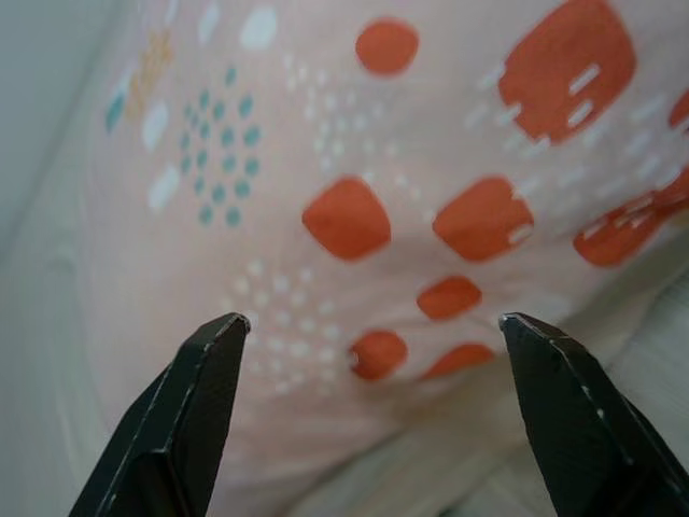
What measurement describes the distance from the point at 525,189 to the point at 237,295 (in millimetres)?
133

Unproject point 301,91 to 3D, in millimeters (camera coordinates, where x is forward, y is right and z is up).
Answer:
(168, -18, 64)

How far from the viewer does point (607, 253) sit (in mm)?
201

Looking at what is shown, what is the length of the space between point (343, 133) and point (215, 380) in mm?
112

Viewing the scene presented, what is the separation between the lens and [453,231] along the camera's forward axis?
178mm

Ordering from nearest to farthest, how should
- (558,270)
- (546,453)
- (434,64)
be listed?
(546,453), (434,64), (558,270)

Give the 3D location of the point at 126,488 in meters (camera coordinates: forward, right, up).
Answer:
(0.064, -0.032, -0.034)

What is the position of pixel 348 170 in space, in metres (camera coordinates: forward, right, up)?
(0.176, 0.000, 0.035)

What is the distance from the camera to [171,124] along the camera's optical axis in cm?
20.8

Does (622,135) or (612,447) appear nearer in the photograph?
(612,447)

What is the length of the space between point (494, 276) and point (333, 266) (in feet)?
0.232

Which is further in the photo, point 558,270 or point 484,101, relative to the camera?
point 558,270

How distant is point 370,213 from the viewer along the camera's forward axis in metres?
0.179

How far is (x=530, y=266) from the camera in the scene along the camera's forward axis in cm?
19.4

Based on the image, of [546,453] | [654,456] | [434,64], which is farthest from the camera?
[434,64]

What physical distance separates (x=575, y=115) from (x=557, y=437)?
124mm

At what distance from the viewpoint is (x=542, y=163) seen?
0.553 feet

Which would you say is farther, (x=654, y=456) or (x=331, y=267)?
(x=331, y=267)

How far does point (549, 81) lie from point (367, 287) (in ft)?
0.346

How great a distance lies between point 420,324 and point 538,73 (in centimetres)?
11.3

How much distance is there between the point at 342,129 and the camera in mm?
170

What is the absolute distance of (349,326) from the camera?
202 mm

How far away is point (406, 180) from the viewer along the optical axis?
0.173 meters
